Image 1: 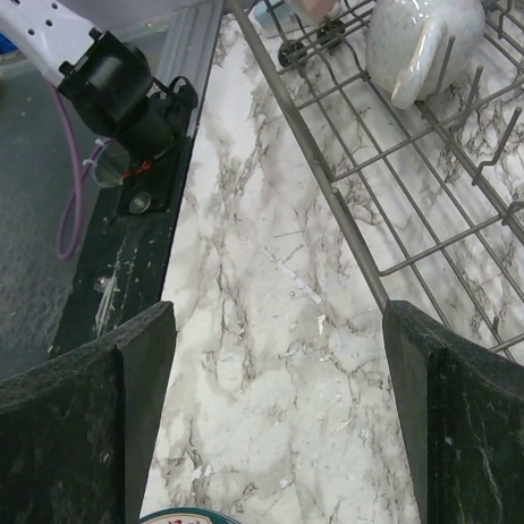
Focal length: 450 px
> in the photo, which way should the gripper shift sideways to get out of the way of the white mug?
left
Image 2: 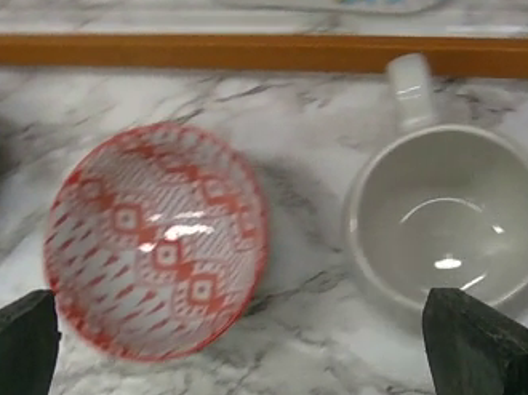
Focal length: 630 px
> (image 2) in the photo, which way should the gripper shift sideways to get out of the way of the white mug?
left
